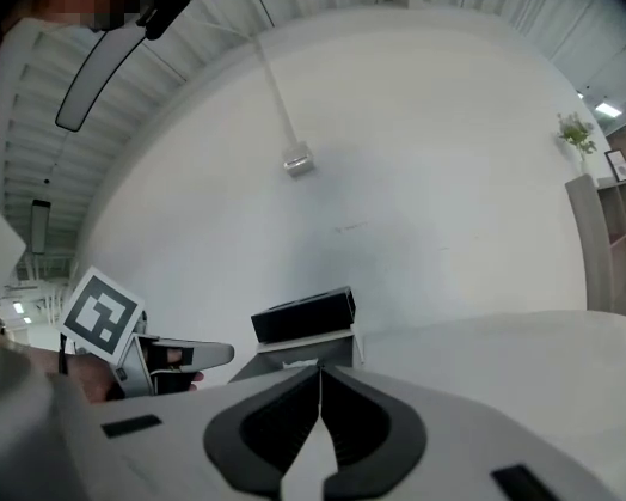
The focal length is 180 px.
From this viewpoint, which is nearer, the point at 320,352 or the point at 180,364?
the point at 180,364

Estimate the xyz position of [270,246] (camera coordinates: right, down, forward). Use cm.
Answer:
(-13.4, -1.3, 56.9)

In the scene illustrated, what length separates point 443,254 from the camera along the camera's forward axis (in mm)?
429

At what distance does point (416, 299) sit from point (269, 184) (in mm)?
574

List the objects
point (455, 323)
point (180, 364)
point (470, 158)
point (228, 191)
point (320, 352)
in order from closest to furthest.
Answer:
point (180, 364), point (320, 352), point (455, 323), point (470, 158), point (228, 191)

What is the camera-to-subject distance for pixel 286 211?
56.6cm

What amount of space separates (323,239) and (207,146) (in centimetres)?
69.4

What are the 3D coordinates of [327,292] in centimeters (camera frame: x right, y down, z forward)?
(3.9, 11.1, 46.7)

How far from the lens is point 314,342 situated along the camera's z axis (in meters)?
0.347

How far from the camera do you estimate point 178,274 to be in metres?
0.687

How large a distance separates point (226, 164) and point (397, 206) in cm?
63.9

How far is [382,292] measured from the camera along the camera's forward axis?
464 millimetres

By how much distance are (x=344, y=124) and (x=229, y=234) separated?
537mm

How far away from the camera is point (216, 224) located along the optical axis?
2.106 ft

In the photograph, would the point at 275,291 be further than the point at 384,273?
Yes

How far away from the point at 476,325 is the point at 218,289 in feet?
2.673

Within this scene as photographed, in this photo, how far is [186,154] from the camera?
75.4cm

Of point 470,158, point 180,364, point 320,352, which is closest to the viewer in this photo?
point 180,364

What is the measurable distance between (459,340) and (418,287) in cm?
17.2

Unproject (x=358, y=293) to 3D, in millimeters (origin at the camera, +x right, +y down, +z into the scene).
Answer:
(128, 118, 481)

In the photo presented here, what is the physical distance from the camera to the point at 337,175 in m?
0.532

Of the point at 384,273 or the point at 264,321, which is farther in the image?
the point at 384,273

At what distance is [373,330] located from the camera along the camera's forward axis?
0.457 m
